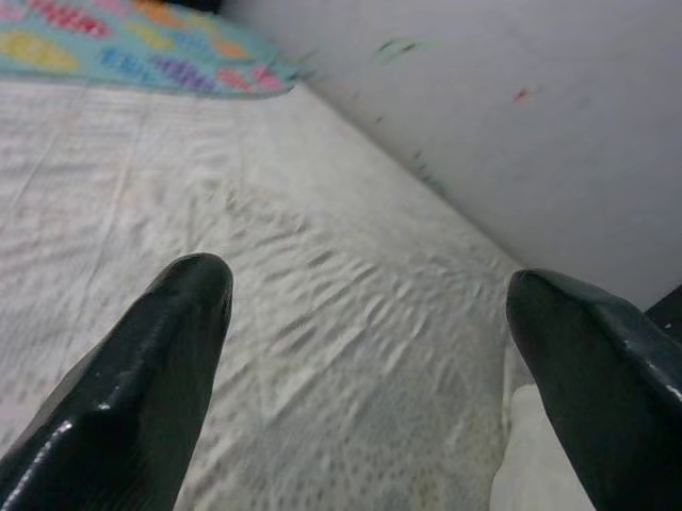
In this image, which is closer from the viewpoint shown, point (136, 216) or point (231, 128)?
point (136, 216)

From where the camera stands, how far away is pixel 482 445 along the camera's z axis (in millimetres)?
632

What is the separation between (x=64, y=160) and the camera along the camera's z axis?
0.583m

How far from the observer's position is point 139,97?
2.687 feet

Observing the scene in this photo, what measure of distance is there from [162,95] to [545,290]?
0.947 metres

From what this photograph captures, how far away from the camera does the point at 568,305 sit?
79mm

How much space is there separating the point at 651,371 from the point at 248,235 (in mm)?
655

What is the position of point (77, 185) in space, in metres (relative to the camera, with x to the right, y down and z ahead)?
(-0.350, -0.088, 0.559)

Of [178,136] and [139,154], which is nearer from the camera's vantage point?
[139,154]

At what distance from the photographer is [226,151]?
33.29 inches

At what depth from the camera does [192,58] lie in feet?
3.623

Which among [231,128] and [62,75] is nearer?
[62,75]

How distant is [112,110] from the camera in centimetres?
73.5

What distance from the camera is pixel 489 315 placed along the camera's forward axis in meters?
0.967

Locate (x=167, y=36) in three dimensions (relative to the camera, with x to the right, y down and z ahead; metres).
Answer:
(-0.464, -0.561, 1.116)

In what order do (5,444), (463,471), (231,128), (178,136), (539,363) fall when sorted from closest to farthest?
(539,363), (5,444), (463,471), (178,136), (231,128)

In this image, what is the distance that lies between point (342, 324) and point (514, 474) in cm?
29.4

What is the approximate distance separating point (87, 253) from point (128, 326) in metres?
0.493

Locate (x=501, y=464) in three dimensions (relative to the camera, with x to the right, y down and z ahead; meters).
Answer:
(0.209, 0.287, 0.590)

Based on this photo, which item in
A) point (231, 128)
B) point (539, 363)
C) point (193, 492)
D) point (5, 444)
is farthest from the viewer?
point (231, 128)

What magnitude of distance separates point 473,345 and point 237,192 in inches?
20.52

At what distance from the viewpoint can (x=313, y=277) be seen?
699 mm

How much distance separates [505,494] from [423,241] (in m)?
0.640
